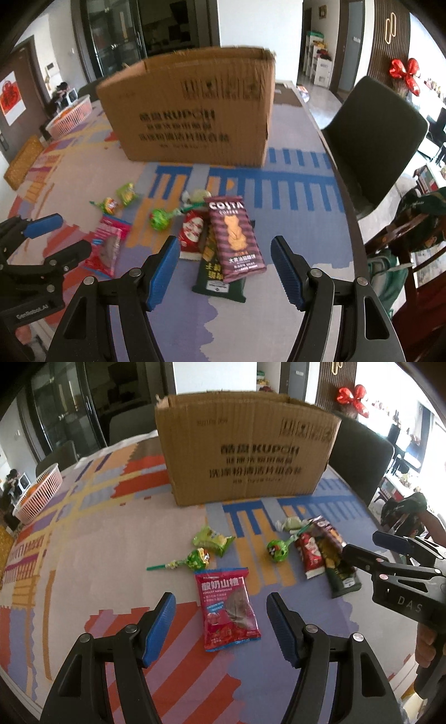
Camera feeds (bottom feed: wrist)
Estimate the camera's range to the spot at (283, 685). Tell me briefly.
It's about 0.123 m away.

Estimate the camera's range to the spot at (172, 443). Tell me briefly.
It's about 0.156 m away.

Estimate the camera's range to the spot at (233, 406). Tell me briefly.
It's about 0.127 m away.

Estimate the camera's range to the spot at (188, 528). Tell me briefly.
It's about 0.227 m away.

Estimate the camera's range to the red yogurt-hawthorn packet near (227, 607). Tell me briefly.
It's about 0.156 m away.

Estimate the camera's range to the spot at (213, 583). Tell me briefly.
It's about 0.167 m away.

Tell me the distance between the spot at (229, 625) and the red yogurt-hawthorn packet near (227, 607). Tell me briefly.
0.018 m

